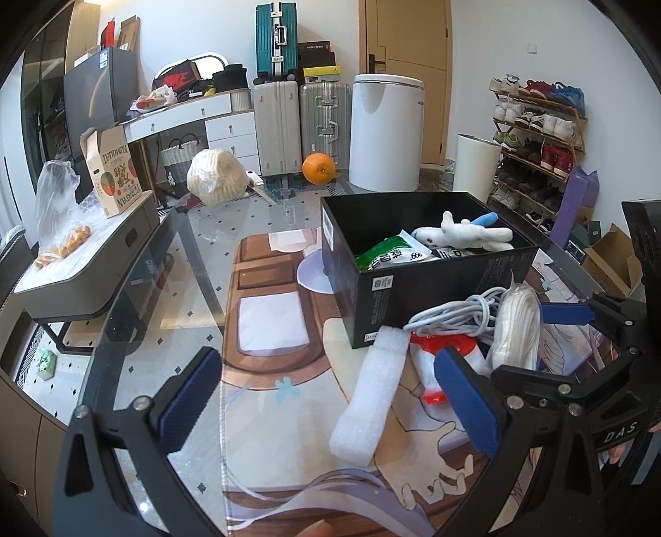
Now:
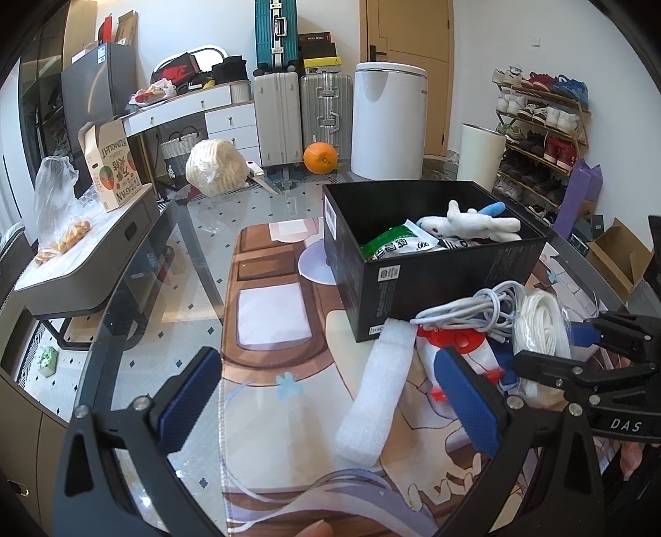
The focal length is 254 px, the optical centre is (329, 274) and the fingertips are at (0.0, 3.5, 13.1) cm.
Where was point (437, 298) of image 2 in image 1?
[430, 305]
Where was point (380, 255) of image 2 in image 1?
[375, 266]
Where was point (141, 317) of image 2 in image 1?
[140, 323]
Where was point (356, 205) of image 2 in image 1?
[352, 217]
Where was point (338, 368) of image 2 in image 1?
[335, 373]
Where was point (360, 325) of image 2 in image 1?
[356, 332]
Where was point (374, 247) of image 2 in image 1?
[370, 257]
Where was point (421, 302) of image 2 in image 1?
[414, 309]
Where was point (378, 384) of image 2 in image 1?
[371, 388]
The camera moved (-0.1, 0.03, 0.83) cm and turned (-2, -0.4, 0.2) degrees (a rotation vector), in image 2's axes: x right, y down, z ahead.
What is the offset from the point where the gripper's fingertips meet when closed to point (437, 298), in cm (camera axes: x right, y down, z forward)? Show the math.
Match in image 1: (430, 305)
Lens distortion: small
Without the rotation = (430, 305) rotated by (2, 0.4, -0.2) degrees = (432, 296)
Shift in x = 432 - 437 = -5 px, too small to triangulate
Depth ≈ 16.9 cm
Right of the camera ≈ 7.7 cm
Down from the camera ≈ 1.7 cm
From the fingertips = (right, down, depth) - fingertips = (7.7, 1.7, 16.9) - (0.0, 3.5, 13.1) = (7.7, -1.8, 3.8) cm
Would closing now pinch that exact spot? no
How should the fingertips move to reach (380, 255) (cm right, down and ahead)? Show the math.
Match in image 1: (375, 266)
Lens distortion: small
Without the rotation = (375, 266) rotated by (2, 0.4, -0.2) degrees = (377, 257)
Shift in x = 377 - 380 = -3 px, too small to triangulate
Depth ≈ 19.6 cm
Right of the camera = (x - centre x) · depth / focal length = (380 - 329) · 19.6 / 254 = 3.9 cm
Down from the camera = (y - centre y) · depth / focal length = (255 - 274) · 19.6 / 254 = -1.5 cm
From the fingertips = (right, down, depth) - fingertips = (3.9, -1.5, 19.6) - (0.0, 3.5, 13.1) = (3.9, -5.0, 6.5) cm
Would closing now pinch that exact spot? no
